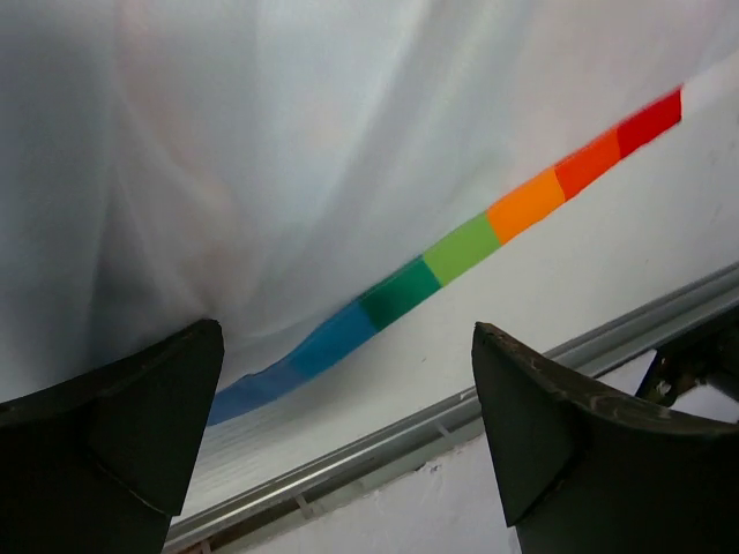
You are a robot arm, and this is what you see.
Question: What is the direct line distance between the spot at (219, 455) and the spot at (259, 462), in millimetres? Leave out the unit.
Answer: 21

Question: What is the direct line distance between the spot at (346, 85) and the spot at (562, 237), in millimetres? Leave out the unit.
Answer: 144

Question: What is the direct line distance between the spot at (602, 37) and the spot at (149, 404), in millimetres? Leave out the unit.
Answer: 202

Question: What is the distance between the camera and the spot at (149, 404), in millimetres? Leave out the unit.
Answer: 101

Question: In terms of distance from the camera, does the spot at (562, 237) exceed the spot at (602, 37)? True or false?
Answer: True

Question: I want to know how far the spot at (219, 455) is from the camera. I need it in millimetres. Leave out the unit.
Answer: 184

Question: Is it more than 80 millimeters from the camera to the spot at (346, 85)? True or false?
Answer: True

